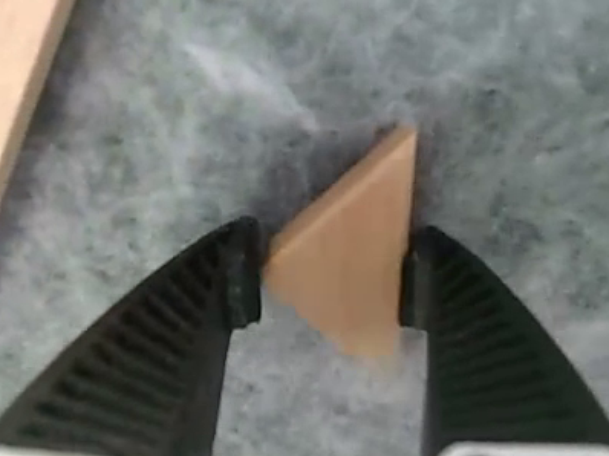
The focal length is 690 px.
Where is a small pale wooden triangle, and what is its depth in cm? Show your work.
Location: (335, 260)
Edges: (281, 231), (408, 244)
Size in the image = sqrt((408 - 281)**2 + (244 - 231)**2) = 128 px
Physical size ~ 2.1 cm
Distance from the camera = focal length * physical size / size in the image = 690 * 2.1 / 128 = 11.3 cm
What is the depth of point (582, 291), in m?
0.13
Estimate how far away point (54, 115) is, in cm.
11.3
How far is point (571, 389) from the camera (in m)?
0.09
